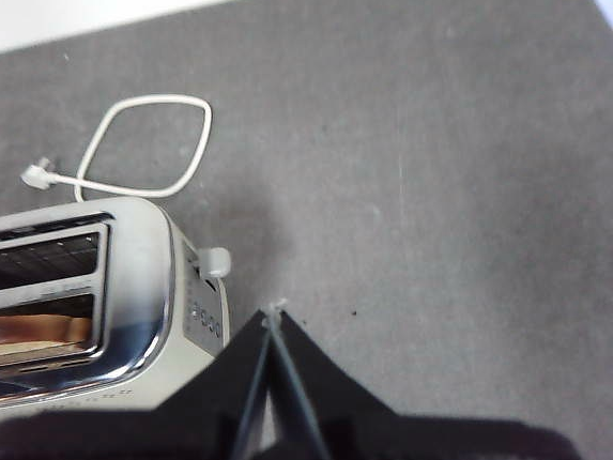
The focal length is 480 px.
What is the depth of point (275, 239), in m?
0.553
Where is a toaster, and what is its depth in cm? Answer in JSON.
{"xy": [86, 305], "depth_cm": 36.7}
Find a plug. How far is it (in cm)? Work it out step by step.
Location: (36, 177)
Opposite edges: (32, 165), (47, 188)
Apparent size = sqrt((47 - 32)^2 + (188 - 165)^2) = 27 px
Actual size: about 3.5 cm
Depth = focal length * actual size / apparent size = 480 * 3.5 / 27 = 62.2 cm
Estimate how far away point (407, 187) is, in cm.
55.1
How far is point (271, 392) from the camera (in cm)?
11.9
